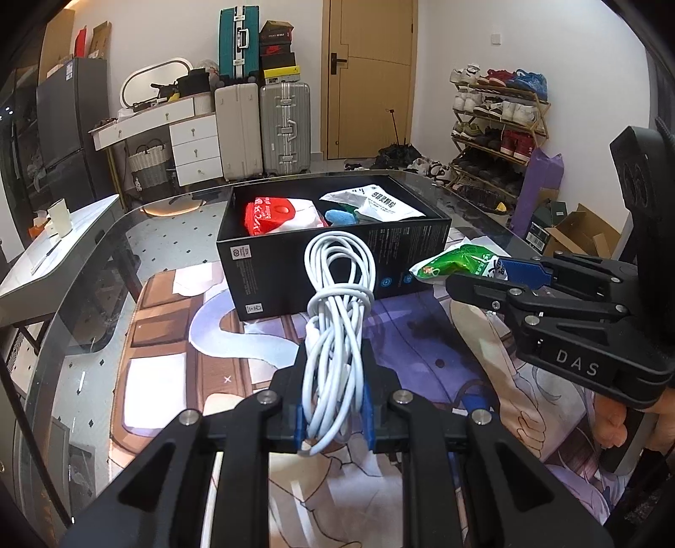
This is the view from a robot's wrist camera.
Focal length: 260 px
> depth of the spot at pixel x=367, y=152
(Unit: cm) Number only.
229
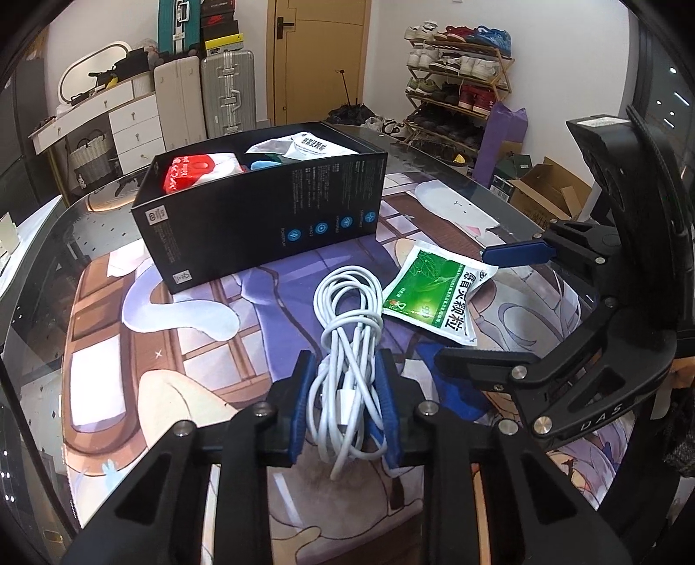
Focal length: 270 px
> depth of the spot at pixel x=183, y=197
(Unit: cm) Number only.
13
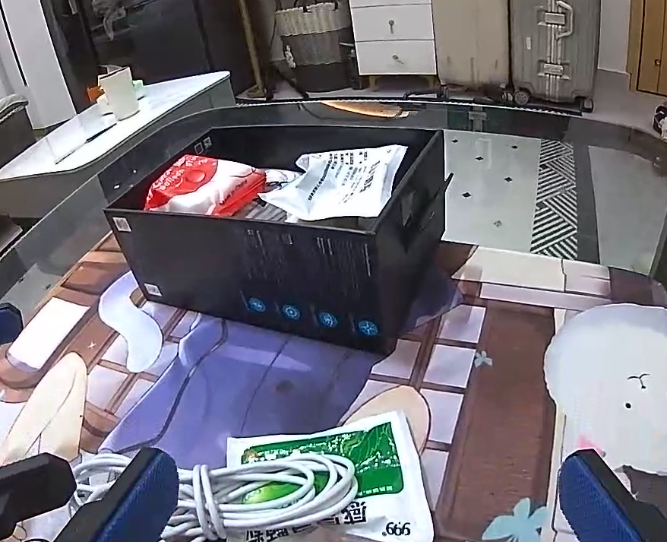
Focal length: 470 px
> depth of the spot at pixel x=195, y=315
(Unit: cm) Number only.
28
